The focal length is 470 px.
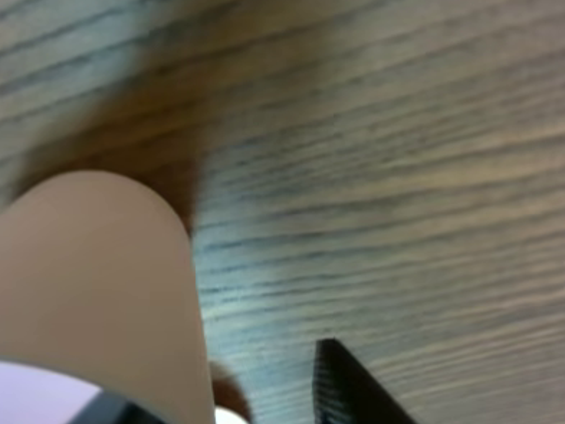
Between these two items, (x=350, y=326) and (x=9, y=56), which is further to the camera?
(x=350, y=326)

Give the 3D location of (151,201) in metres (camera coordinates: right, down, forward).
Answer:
(-0.038, -0.003, 0.134)

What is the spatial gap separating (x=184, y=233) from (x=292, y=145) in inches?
1.66

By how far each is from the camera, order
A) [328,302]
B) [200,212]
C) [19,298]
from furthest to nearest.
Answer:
[328,302]
[200,212]
[19,298]

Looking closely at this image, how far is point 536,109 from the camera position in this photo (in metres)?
0.144

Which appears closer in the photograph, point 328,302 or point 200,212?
point 200,212

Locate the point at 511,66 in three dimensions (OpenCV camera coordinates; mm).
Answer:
(64, -41, 136)

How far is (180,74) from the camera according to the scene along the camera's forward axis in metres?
0.124

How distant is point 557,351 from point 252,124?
0.154 meters

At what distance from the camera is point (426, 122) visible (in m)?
0.141

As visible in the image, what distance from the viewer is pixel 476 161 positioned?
0.490 ft

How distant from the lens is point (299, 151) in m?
0.140

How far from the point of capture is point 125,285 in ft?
0.279

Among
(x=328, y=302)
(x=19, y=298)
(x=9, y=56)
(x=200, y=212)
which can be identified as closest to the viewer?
(x=19, y=298)

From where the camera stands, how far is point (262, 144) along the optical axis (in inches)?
5.40

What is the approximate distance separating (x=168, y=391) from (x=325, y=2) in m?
0.100

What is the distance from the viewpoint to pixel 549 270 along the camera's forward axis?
0.175 meters

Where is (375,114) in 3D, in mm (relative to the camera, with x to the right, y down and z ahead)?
(27, -28, 137)

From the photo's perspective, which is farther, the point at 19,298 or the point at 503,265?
the point at 503,265

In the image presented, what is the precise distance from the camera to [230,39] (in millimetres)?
122

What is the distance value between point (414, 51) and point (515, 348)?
0.127 m

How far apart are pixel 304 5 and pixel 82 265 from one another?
85mm

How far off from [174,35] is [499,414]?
0.659 feet
